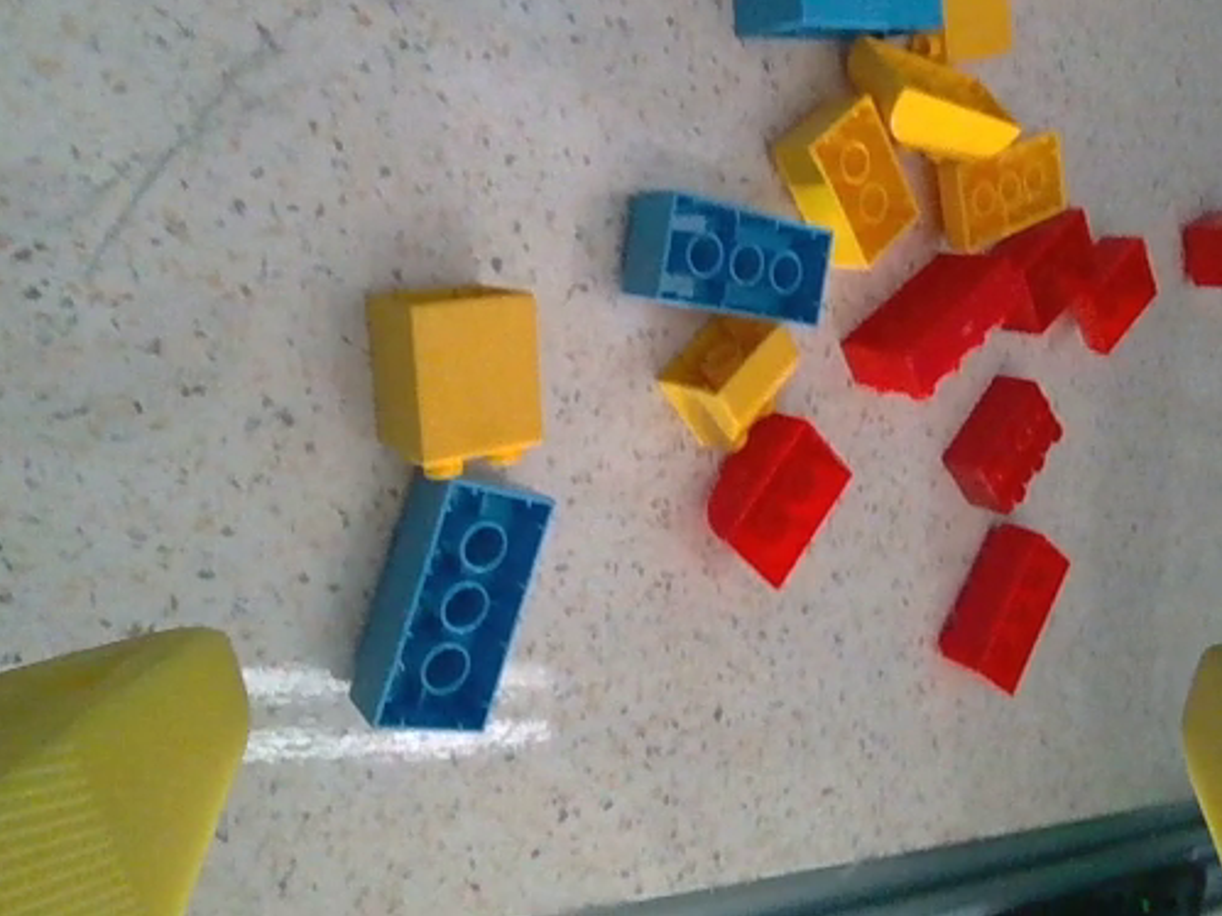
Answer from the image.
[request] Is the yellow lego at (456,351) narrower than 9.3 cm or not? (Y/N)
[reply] Y
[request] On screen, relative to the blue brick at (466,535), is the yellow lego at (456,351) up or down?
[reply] up
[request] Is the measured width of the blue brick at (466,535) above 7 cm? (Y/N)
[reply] N
